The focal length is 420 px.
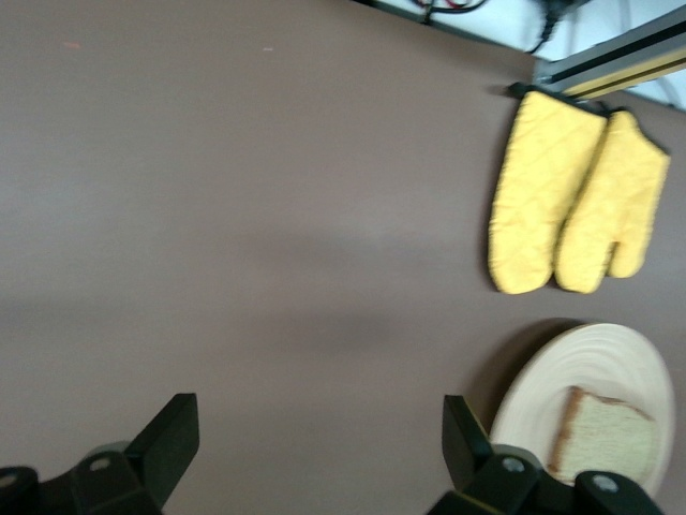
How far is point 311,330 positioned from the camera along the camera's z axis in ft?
1.35

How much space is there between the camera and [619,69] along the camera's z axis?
16.07 inches

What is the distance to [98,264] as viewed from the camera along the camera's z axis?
0.34 meters

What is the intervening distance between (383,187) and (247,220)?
142 millimetres

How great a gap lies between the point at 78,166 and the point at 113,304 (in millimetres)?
114

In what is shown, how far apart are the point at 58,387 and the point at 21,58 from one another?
25.8 centimetres

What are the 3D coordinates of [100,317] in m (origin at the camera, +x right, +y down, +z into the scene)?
(-0.205, 0.046, 0.343)

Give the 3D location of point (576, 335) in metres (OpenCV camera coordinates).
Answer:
(0.285, 0.091, 0.512)

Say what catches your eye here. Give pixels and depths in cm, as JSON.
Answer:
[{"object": "plate", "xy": [565, 384], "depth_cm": 52.9}]

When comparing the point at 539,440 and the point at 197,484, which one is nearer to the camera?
the point at 197,484

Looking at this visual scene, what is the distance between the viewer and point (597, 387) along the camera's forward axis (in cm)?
56.0

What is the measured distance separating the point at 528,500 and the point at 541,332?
47.5cm

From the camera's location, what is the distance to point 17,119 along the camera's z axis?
12.36 inches

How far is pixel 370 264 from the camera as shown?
0.43 metres

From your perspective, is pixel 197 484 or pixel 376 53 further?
pixel 376 53

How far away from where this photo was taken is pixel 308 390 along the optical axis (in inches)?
16.36

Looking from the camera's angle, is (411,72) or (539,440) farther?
(539,440)

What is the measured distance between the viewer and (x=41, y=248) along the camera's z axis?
1.065 ft
